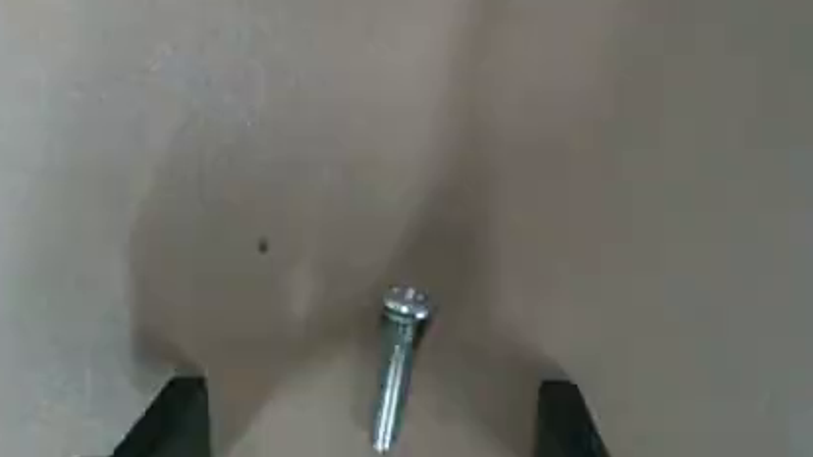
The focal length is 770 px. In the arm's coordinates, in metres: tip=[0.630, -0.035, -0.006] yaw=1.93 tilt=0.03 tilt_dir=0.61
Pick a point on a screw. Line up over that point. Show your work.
Screw: pixel (397, 369)
Where the gripper would land: (375, 406)
Gap right in the image ≈ 0.005 m
Gap up in the image ≈ 0.010 m
Image right, in the arm's axes = (cos(yaw), sin(yaw)) = (cos(1.93), sin(1.93)) = (-0.352, 0.936)
Image up, in the arm's axes = (-sin(yaw), cos(yaw)) = (-0.936, -0.352)
Move = gap right · image right + gap up · image up = 0.005 · (-0.352, 0.936) + 0.010 · (-0.936, -0.352) = (-0.011, 0.001) m
Target = tip + move = (0.630, -0.035) + (-0.011, 0.001) = (0.619, -0.034) m
Distance to move = √((-0.011)² + 0.001²) = 0.011 m
Lined up before moving (within 0.02 m)? 0.011 < 0.02, so yes
